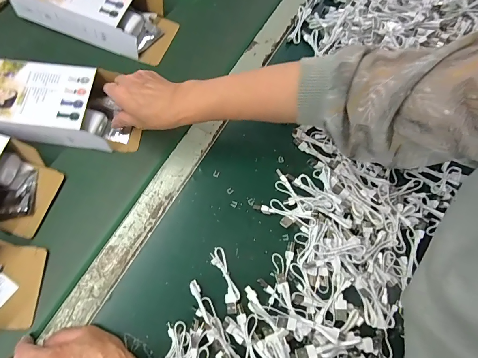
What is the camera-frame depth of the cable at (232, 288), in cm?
38.7
